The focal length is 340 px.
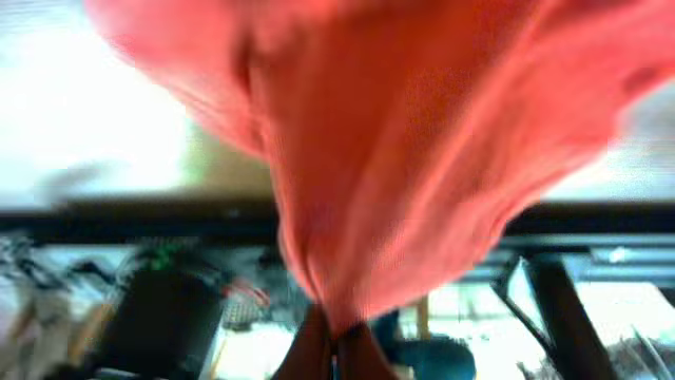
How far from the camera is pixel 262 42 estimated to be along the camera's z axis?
14.2 centimetres

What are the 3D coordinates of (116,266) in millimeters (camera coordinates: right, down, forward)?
(-143, 49, 218)

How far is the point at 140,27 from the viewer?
0.455ft

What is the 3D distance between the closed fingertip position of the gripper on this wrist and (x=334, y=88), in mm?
94

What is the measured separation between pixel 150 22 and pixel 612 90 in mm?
202

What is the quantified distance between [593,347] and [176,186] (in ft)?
0.858

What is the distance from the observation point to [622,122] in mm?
166

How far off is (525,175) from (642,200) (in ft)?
0.291

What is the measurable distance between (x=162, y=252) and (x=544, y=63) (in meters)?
0.219

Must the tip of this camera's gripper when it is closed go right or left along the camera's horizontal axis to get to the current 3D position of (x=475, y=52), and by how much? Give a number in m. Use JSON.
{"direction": "right", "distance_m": 0.056}

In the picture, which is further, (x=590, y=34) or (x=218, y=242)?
(x=218, y=242)

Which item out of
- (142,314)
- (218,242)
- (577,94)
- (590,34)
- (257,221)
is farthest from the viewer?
(257,221)

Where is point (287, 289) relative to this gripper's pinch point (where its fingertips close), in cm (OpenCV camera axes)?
(-3.5, 3.6, 14.7)

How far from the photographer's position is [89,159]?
0.640ft

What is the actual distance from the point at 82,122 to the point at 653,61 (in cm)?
26.8

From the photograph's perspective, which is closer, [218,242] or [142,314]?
[142,314]

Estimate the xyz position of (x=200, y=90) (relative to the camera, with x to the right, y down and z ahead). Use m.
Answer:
(-0.063, -0.046, 0.156)

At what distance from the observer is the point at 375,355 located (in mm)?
62

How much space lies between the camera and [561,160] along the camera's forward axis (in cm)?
17.8

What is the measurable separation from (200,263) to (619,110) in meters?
0.237

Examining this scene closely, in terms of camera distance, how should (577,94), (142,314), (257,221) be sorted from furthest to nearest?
(257,221)
(142,314)
(577,94)

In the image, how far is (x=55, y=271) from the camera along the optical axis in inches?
9.44

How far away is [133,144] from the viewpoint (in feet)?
0.609

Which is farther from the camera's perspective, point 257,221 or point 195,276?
point 257,221

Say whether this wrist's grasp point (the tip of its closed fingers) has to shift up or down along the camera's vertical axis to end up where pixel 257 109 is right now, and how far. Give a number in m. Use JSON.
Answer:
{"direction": "up", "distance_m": 0.071}

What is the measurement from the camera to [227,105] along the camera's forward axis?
160 millimetres

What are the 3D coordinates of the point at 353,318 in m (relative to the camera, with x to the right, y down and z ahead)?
(0.003, 0.029, 0.077)
